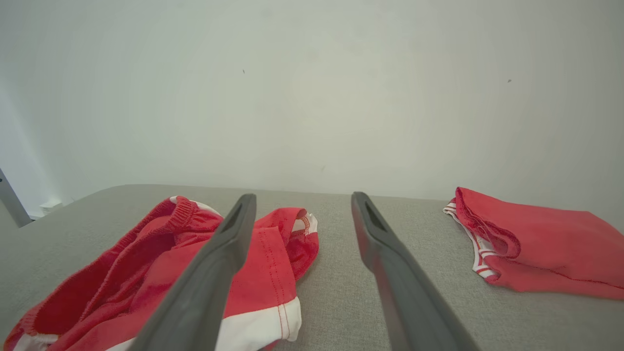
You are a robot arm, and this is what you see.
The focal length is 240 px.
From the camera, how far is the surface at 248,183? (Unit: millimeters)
Its depth is about 680 millimeters.
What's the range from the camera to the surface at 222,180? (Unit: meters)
Looks like 0.698 meters.
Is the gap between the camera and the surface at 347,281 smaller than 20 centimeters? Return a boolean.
False
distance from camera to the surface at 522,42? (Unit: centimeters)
About 42.3 centimeters from the camera.
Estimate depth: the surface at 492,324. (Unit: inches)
It's roughly 8.1 inches from the lens.
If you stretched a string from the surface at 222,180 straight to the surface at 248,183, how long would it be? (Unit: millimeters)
Best guess: 86 millimeters.
